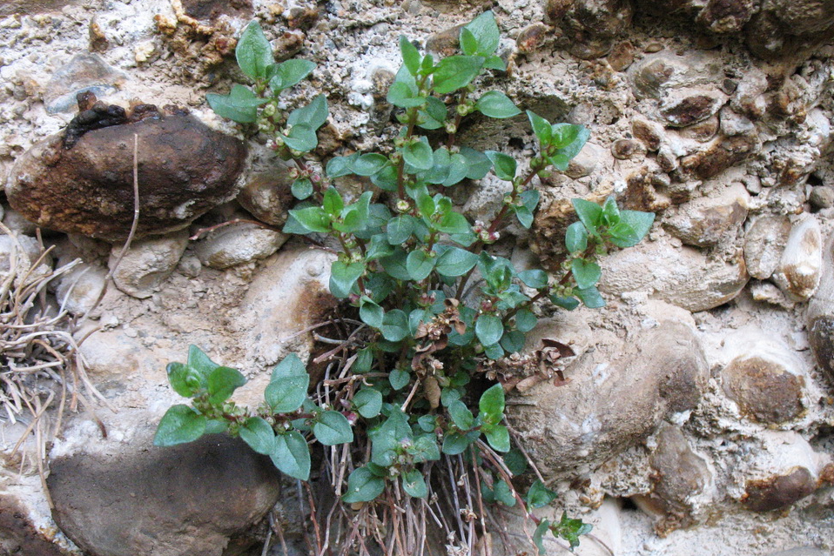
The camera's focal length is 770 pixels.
The point at x=359, y=43 lies at roughly 374 mm from the camera.
The small green leaf seen at x=253, y=52 lies at roughly 333 mm from the camera.
The green leaf seen at x=287, y=385 lies at roughly 312 mm from the camera.
